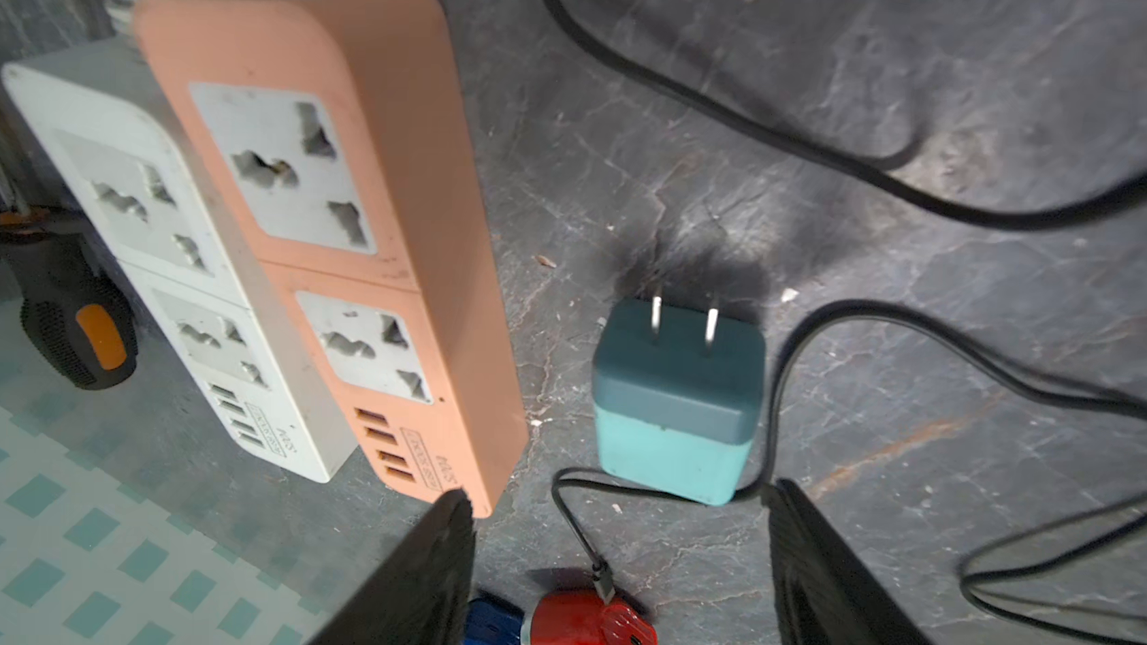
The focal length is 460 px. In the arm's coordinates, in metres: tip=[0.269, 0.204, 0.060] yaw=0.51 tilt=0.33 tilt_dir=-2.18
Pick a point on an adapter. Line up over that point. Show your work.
Adapter: pixel (679, 395)
Going straight down, the gripper lands at: (648, 428)
Offset right in the image ≈ 0.007 m
Offset up in the image ≈ 0.013 m
Image right, in the arm's axes = (cos(yaw), sin(yaw)) = (cos(0.51), sin(0.51)) = (0.873, 0.488)
Image up, in the arm's axes = (-sin(yaw), cos(yaw)) = (-0.488, 0.873)
Move = offset right × image right + offset up × image up = 0.007 × (0.873, 0.488) + 0.013 × (-0.488, 0.873) = (0.000, 0.015) m
Goal = tip + move = (0.269, 0.204) + (0.000, 0.015) = (0.269, 0.219) m
Length of the move = √(0.000² + 0.015²) = 0.015 m
Lined up before moving (within 0.02 m)? 0.015 < 0.02, so yes
